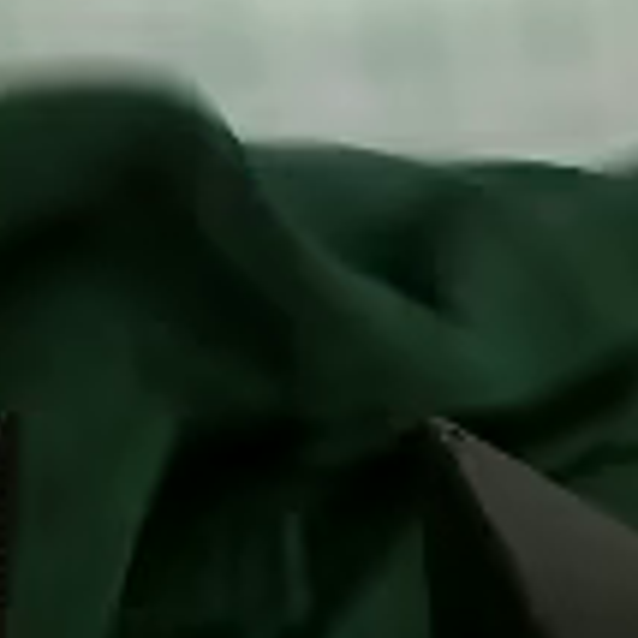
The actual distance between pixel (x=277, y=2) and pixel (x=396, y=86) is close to 0.050 m.
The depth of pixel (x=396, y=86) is 0.423 m.
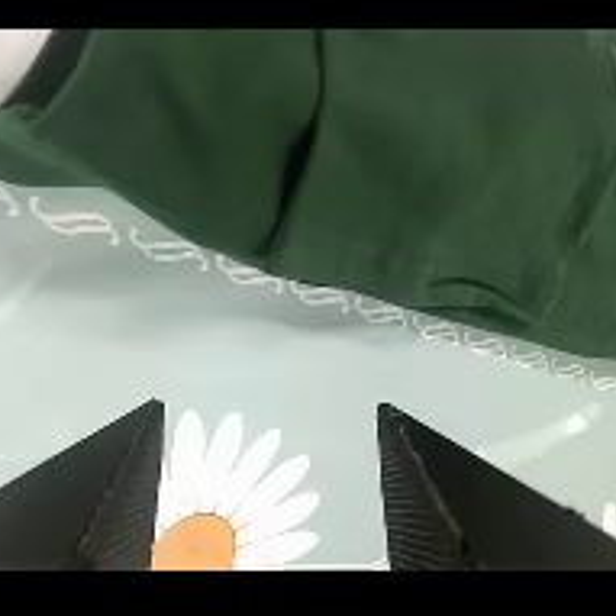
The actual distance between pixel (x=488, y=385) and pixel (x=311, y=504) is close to 0.110 m.
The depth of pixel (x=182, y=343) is 0.282 m.
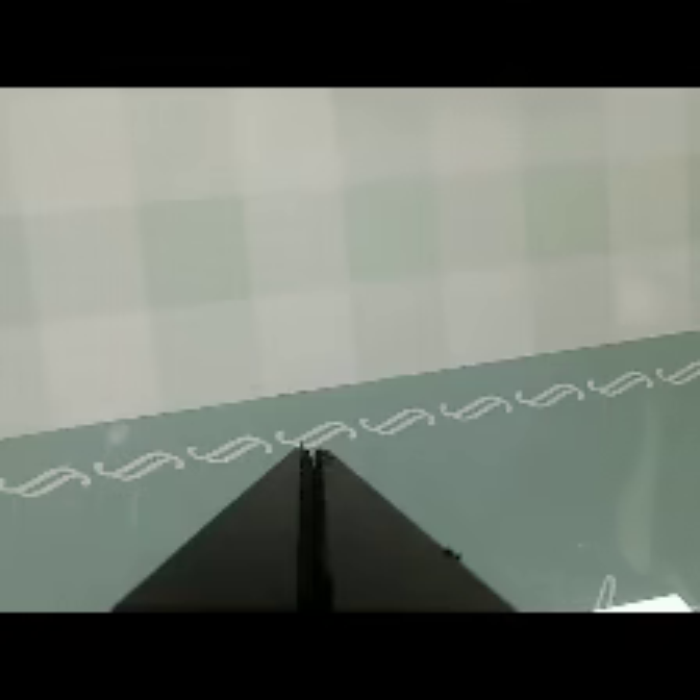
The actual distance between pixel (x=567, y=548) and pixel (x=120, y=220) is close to 0.236 m.
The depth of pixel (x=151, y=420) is 0.285 m.
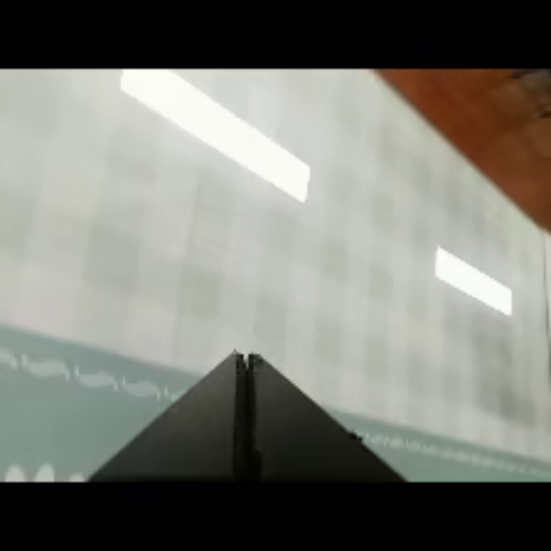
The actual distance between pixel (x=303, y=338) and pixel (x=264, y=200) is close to 0.126 m.
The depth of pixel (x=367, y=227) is 0.620 m.
